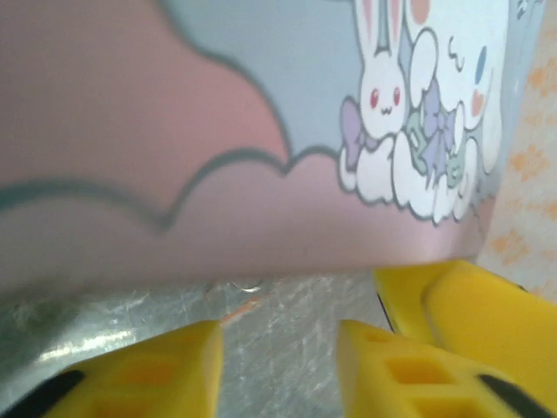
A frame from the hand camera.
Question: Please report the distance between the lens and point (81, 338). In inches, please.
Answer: 3.8in.

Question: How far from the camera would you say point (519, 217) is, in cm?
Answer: 56.2cm.

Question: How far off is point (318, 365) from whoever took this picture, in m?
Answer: 0.206m.

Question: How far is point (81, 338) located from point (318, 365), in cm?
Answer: 14.8cm.

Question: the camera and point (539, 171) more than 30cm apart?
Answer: Yes.

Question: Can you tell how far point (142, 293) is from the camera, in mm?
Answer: 108mm.

